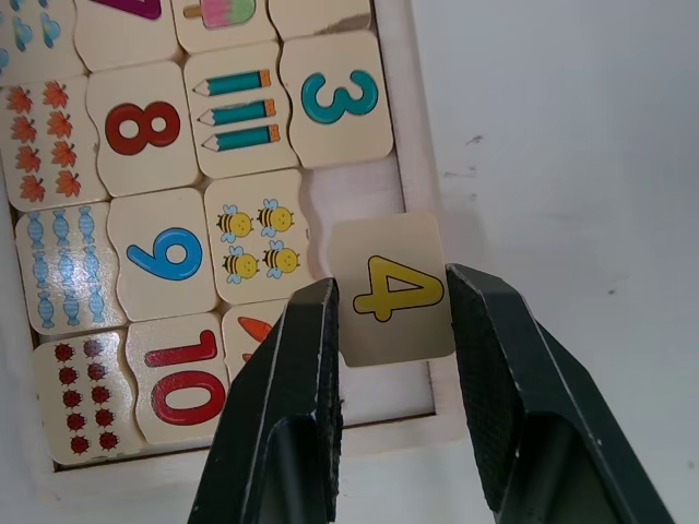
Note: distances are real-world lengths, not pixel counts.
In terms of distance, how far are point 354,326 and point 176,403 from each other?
6.2 centimetres

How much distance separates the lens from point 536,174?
0.123m

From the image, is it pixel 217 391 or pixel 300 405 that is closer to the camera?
pixel 300 405

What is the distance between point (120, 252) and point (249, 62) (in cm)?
6.4

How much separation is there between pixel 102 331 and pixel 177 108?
2.63 inches

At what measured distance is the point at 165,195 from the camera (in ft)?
0.391

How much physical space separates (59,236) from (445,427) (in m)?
0.124

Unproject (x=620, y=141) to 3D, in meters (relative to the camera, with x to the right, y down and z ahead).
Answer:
(0.078, -0.034, 0.123)

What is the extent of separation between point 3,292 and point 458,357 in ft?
0.424

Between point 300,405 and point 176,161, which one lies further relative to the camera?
point 176,161

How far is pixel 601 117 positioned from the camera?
12.2 centimetres

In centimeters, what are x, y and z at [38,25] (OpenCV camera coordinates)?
(-8.7, -6.5, 11.9)

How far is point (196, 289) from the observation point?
0.394ft

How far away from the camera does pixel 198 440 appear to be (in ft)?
0.401

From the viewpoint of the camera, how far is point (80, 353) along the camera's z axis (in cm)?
12.1

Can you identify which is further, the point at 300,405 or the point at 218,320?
the point at 218,320

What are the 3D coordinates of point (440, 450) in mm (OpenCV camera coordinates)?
(27, 56, 125)

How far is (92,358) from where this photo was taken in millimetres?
121

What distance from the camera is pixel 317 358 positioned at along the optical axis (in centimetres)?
6.9

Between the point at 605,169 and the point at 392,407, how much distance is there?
0.304 feet

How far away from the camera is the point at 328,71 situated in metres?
0.118
